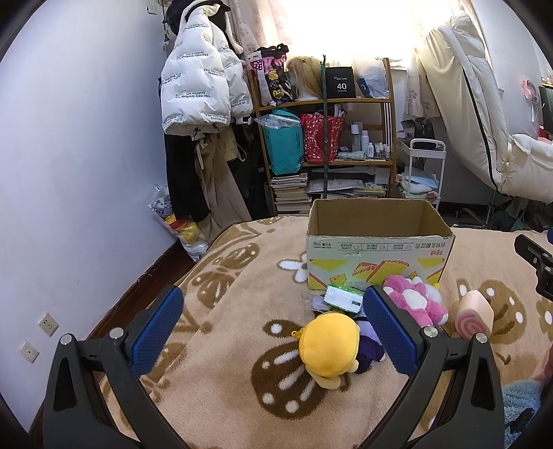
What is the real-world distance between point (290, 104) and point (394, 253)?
2.965ft

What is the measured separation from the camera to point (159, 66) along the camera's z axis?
919 millimetres

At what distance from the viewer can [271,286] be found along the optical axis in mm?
379

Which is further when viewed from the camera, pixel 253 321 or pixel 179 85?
pixel 179 85

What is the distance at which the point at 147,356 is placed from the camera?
0.06 metres

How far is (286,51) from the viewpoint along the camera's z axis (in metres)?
0.79

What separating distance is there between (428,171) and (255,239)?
1076mm

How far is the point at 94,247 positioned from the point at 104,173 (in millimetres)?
362

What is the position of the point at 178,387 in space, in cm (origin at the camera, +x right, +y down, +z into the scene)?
(-13.7, 23.4, 21.9)

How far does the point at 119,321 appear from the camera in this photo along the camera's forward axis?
80.6 centimetres

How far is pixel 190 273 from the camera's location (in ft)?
1.60

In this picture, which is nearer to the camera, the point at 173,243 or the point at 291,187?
the point at 291,187

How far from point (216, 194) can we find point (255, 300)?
861 mm

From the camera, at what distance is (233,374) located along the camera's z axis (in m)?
0.24

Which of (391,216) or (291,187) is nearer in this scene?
(391,216)

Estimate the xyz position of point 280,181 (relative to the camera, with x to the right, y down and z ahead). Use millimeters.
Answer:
(36, -230, 1105)

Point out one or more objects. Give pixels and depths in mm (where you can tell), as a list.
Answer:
- yellow plush toy [328,345]: 221 mm
- cluttered wooden shelf [325,138]: 906 mm
- green tissue pack [344,299]: 261 mm
- pink roll-cake squishy [474,313]
- open cardboard box [380,238]: 272 mm

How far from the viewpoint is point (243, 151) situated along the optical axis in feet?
3.80
